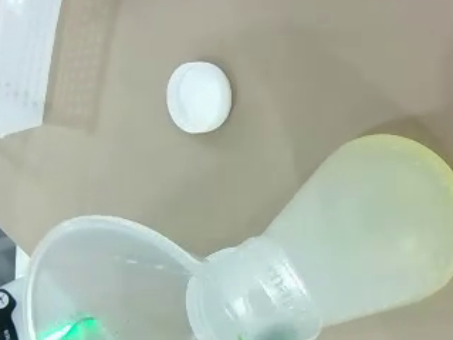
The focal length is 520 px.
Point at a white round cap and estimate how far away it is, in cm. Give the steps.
Position in the image: (199, 96)
Opposite edges: (199, 61), (199, 133)
Span in pixels = 133 - 61 = 72 px
Actual span ≈ 5.3 cm
Depth = focal length × actual span / span in pixels = 520 × 5.3 / 72 = 38.3 cm
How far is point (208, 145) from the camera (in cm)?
38.8
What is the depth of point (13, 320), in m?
0.705
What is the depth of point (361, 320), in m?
0.347
